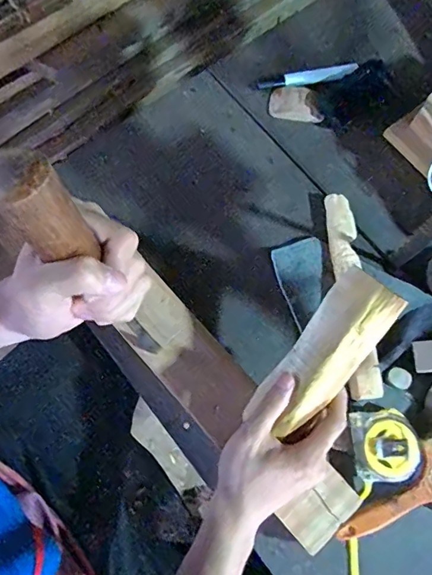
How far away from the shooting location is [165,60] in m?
0.592

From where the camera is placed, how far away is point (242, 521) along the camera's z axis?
14.61 inches

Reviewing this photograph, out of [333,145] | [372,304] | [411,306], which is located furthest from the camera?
[333,145]

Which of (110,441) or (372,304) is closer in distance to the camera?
(372,304)

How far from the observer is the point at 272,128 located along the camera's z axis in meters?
0.590

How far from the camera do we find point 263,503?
1.235 ft

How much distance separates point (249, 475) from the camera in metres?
0.377

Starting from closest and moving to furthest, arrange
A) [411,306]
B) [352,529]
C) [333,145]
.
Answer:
1. [352,529]
2. [411,306]
3. [333,145]

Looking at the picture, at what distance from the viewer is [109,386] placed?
533 millimetres

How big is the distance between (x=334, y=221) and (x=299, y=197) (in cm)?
6.2

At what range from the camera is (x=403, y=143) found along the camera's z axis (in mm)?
566

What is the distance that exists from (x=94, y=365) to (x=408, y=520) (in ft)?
1.284

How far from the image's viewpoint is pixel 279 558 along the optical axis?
1.506 feet

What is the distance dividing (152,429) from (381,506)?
815mm

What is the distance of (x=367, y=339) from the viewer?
1.246 ft

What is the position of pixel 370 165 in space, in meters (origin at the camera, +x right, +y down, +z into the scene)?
(0.193, -0.152, 0.567)

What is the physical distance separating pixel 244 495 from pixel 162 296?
8.54 inches

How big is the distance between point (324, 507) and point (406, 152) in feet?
1.383

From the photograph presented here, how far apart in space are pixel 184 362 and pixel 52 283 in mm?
252

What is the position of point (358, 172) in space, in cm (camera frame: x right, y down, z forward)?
(17.9, -14.4, 56.9)

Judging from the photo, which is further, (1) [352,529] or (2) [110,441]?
(2) [110,441]

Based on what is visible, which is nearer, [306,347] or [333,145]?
[306,347]

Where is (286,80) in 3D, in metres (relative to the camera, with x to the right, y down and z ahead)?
(0.091, -0.268, 0.587)
